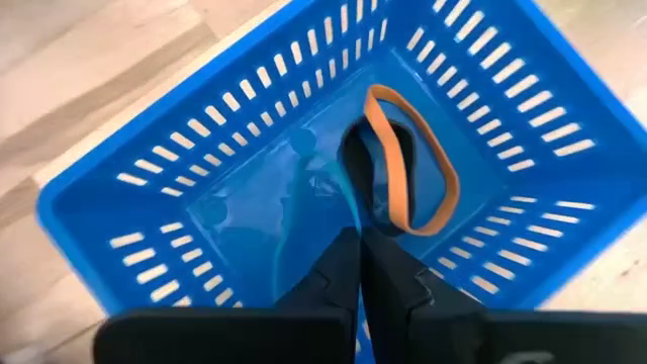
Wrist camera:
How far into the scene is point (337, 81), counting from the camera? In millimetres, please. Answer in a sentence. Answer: The distance between the lens and point (337, 81) is 147 mm.
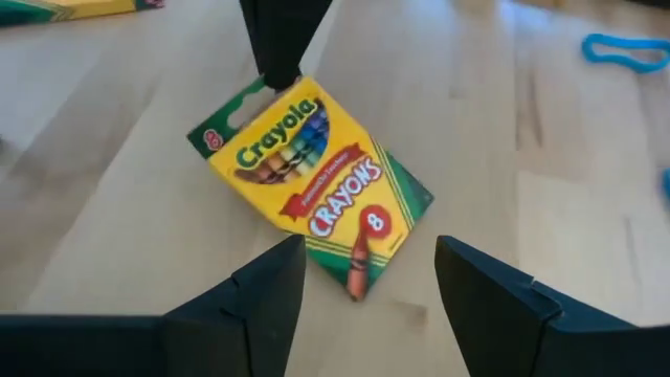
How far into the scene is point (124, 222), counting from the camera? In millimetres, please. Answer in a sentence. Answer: The distance between the lens and point (124, 222) is 177 mm.
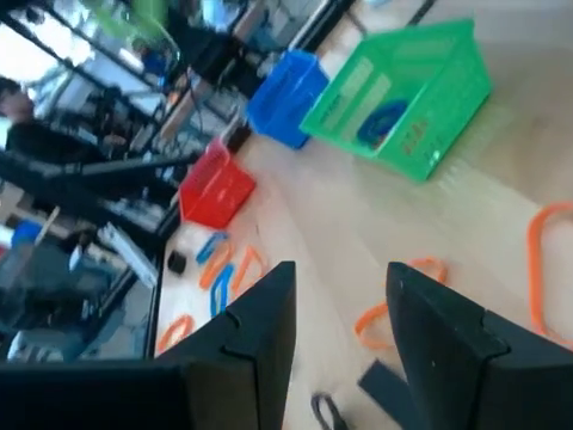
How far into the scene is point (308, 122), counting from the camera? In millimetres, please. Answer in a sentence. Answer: The distance between the lens and point (308, 122) is 380 mm.
